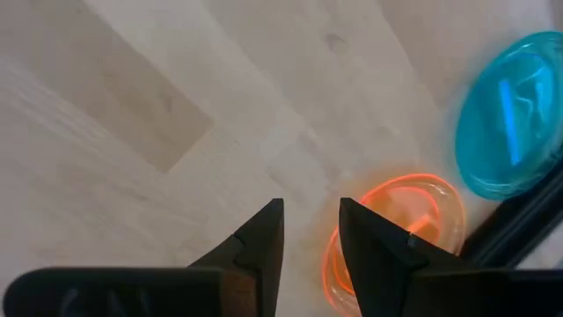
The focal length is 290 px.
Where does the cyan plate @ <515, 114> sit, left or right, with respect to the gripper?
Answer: right
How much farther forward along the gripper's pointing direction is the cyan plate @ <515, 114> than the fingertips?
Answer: 17.6 centimetres
